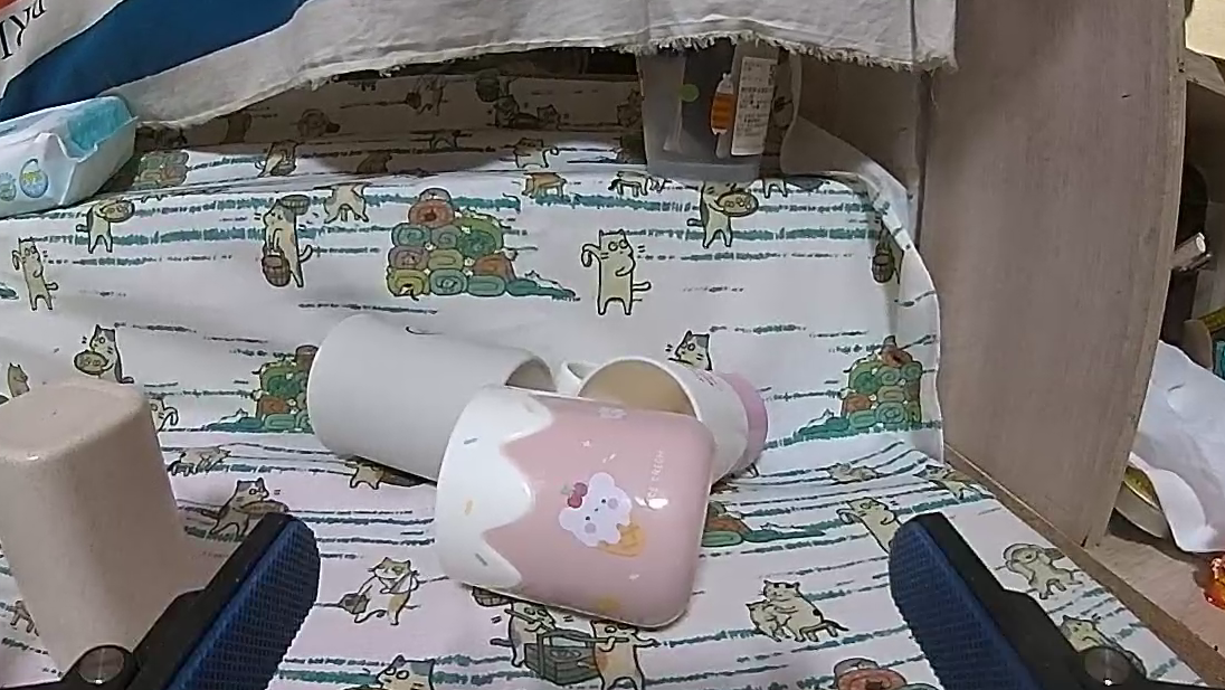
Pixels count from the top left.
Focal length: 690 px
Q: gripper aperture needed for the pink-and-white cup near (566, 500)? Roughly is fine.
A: 4 in
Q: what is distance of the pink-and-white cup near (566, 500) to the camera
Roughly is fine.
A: 9 in
